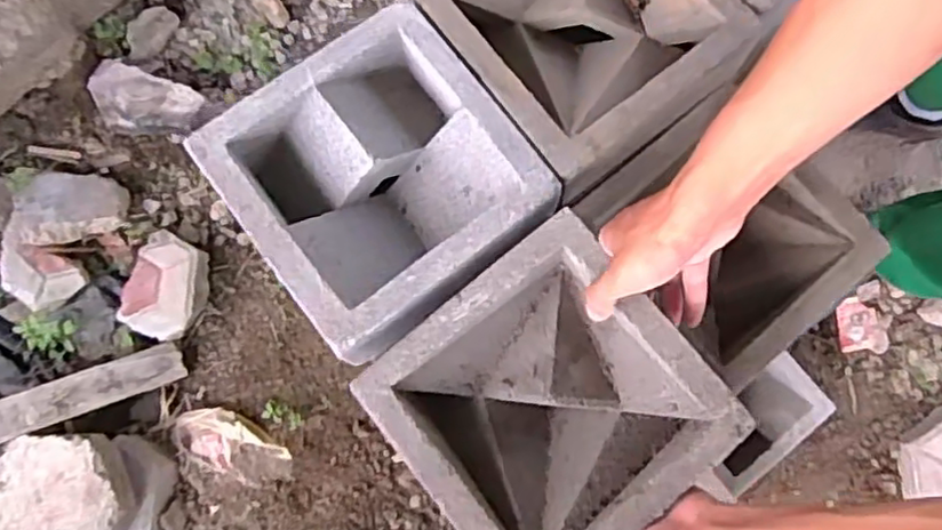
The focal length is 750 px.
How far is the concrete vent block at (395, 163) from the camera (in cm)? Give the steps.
Edge pixels: (293, 67), (463, 289)
True size ≈ 21.0 cm
Apparent size = sqrt((463 - 293)^2 + (289 - 67)^2) = 280 px
Distance from the camera = focal length * true size / apparent size = 750 * 21.0 / 280 = 56.2 cm
